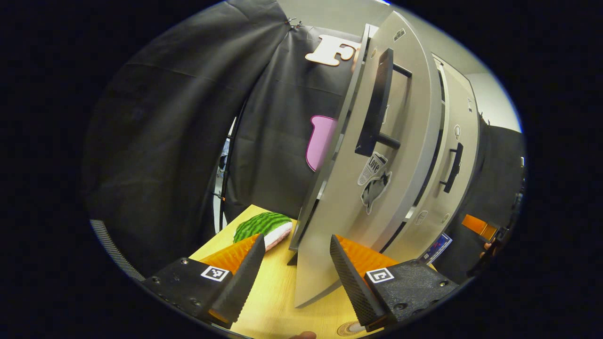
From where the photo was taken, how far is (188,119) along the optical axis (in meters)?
0.34

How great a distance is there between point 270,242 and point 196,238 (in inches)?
16.52

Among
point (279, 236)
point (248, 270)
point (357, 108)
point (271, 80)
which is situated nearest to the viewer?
point (248, 270)

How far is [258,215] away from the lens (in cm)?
47.2

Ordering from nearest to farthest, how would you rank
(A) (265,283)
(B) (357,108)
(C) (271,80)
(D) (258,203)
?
(B) (357,108) < (A) (265,283) < (C) (271,80) < (D) (258,203)

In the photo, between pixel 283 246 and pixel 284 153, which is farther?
pixel 284 153

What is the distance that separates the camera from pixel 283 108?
2.031 ft

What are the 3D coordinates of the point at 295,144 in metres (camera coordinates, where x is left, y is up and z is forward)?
(0.025, 0.135, 0.649)

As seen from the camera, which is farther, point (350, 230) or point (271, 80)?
point (271, 80)

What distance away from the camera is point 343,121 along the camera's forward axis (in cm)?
29.5

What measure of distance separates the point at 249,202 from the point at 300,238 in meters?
0.44

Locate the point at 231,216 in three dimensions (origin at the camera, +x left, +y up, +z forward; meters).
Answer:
(0.363, -0.267, 0.687)

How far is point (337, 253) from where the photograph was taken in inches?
4.26

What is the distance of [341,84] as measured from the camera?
565mm

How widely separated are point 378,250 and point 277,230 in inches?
15.35

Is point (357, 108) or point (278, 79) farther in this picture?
point (278, 79)

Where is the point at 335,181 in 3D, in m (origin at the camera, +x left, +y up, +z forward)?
(-0.061, -0.021, 0.262)

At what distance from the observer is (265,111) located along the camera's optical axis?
0.61m

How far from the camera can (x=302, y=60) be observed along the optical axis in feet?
1.82

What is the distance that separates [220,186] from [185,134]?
0.36 meters

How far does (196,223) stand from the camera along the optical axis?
494 mm

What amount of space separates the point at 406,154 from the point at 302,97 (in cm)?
62.7

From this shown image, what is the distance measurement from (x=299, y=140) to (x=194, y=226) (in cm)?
63.9
